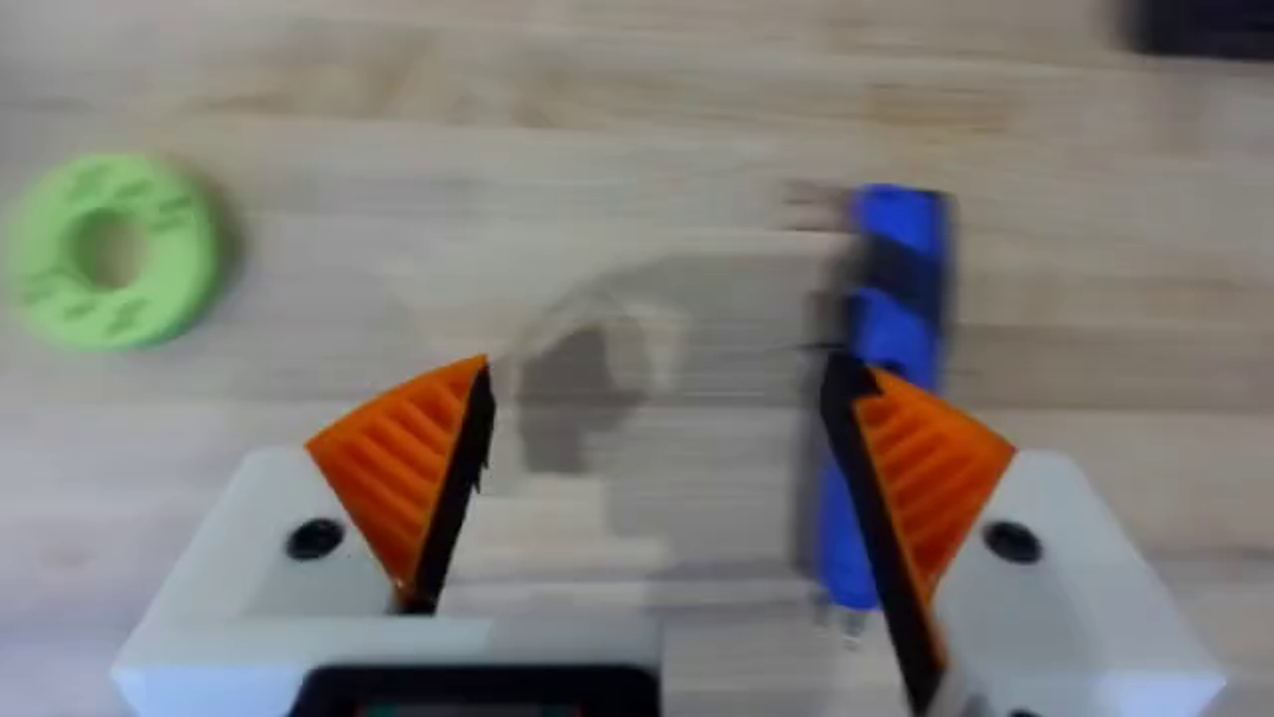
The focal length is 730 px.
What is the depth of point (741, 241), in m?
0.368
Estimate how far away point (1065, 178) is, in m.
0.380
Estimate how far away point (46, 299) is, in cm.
32.4
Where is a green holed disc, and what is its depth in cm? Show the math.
Pixel: (112, 188)
Edge pixels: (113, 156), (113, 347)
Size in pixels = 347 - 156 = 191 px
Physical size ≈ 8.6 cm
Depth = focal length × physical size / size in pixels = 730 × 8.6 / 191 = 32.9 cm
